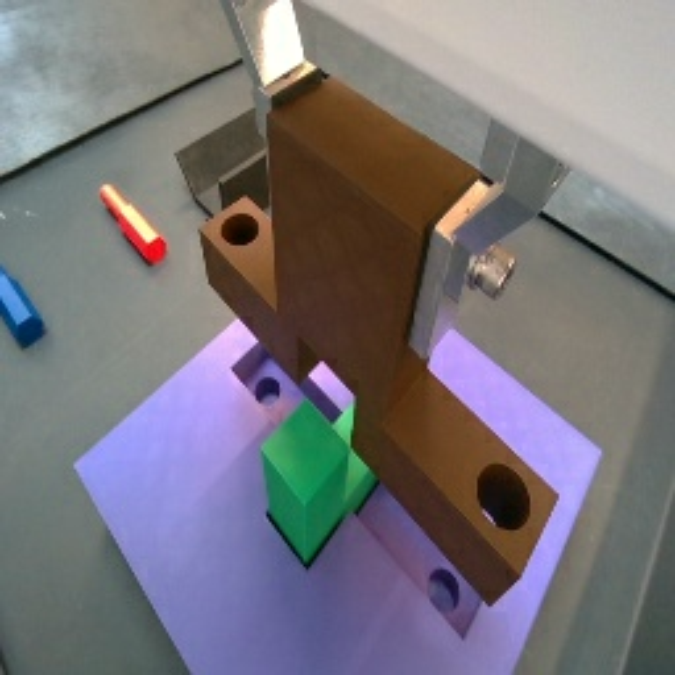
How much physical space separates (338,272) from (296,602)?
13.6 cm

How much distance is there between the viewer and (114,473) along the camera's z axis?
0.785ft

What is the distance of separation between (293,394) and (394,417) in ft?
0.45

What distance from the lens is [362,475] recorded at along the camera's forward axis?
9.23 inches

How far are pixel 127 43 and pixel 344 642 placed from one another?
58.4 cm

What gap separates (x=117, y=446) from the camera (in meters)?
0.25

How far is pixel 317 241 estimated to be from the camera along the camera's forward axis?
0.14m

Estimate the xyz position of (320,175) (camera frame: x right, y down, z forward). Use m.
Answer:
(-0.003, -0.039, 0.129)

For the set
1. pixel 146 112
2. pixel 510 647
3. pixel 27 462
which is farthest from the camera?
pixel 146 112

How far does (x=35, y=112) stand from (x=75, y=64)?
0.07 metres

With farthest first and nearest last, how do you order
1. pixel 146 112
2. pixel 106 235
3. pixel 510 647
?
pixel 146 112, pixel 106 235, pixel 510 647

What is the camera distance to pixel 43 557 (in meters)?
0.27

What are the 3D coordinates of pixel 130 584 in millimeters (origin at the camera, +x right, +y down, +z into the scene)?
(-127, 117, 261)

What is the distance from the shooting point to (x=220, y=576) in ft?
0.70

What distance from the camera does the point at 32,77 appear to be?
0.47 meters

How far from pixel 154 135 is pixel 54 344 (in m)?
0.26

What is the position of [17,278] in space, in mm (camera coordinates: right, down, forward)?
(-298, -45, 390)

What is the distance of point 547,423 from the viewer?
26.6cm

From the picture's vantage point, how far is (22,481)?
292mm

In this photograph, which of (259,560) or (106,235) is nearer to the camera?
(259,560)

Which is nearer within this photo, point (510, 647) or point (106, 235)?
point (510, 647)

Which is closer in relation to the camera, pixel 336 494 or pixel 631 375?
pixel 336 494

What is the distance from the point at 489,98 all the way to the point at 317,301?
0.325 ft
